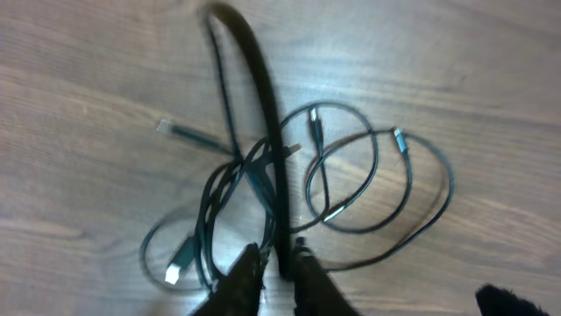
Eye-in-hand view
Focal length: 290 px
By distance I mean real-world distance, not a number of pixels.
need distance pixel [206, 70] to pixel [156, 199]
about 6.3 in
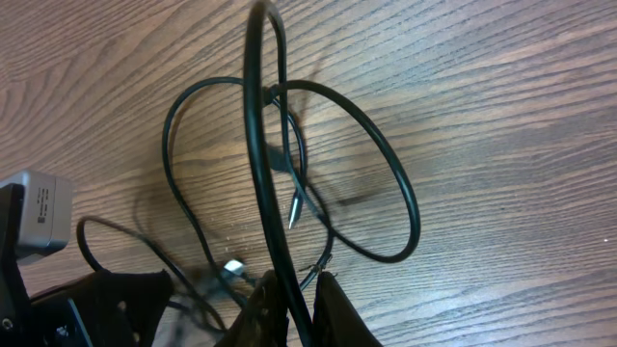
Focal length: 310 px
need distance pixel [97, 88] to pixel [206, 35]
about 5.0 in
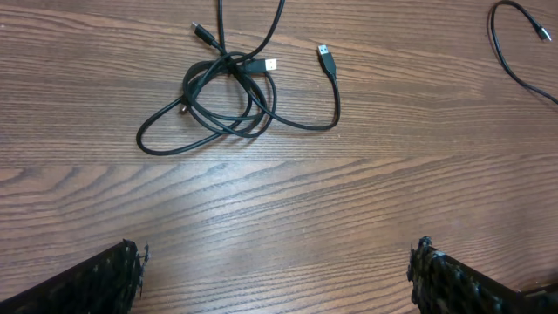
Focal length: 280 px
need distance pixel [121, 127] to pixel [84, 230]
about 4.1 in
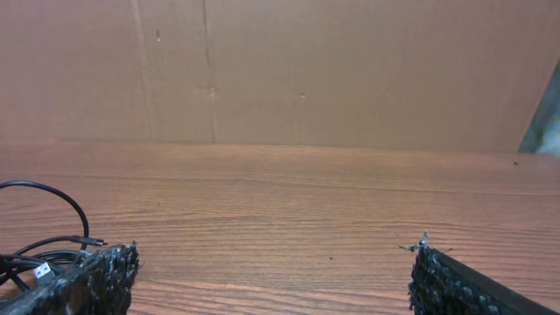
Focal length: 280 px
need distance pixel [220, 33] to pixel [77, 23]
about 11.4 in
